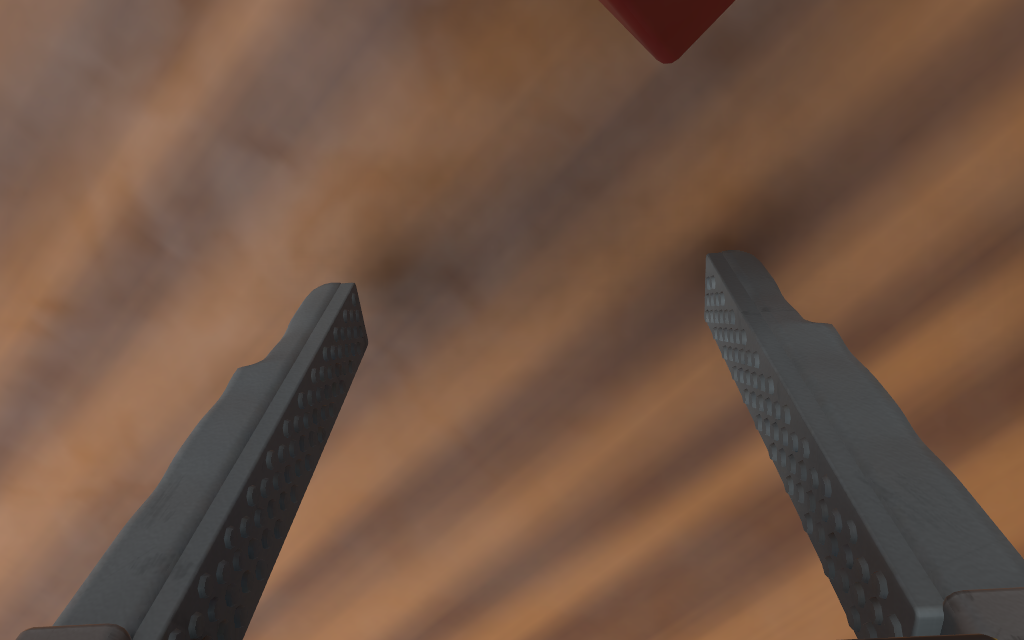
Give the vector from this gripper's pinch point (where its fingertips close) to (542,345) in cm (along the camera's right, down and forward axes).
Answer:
(0.4, 1.2, 2.2)

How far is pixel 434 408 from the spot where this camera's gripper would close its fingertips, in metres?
0.052

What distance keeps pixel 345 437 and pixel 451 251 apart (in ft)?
0.220

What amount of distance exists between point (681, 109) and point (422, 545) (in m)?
0.150

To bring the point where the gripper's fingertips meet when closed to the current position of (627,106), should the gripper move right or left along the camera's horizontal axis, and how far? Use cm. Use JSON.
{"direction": "right", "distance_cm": 2.2}

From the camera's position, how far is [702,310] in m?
0.184

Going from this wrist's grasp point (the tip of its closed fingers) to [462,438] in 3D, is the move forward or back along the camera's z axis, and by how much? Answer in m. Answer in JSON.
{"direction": "forward", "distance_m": 0.037}

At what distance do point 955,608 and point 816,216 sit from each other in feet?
0.385

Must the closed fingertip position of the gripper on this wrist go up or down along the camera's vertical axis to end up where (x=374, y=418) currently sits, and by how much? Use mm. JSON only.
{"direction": "down", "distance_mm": 33}

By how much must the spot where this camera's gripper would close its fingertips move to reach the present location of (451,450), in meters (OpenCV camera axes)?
(-0.022, 0.043, 0.039)

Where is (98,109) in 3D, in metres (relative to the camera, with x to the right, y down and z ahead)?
(-0.099, -0.050, 0.169)

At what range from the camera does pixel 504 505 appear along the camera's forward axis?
0.215 meters

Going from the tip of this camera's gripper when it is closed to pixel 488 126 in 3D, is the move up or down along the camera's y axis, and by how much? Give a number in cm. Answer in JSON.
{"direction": "up", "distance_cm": 4.1}

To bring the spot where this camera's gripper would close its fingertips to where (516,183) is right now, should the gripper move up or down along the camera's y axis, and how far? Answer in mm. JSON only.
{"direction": "up", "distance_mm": 28}

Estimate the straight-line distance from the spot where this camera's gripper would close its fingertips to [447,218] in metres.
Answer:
0.030

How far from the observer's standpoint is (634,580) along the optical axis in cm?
22.5

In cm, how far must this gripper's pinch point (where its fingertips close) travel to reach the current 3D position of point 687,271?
4.2

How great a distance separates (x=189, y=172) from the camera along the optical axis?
0.175m

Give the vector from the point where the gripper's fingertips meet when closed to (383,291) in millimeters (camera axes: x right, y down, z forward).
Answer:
(-38, -3, 18)

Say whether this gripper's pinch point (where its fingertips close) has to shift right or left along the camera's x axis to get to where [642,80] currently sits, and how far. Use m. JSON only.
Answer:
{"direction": "right", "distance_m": 0.025}
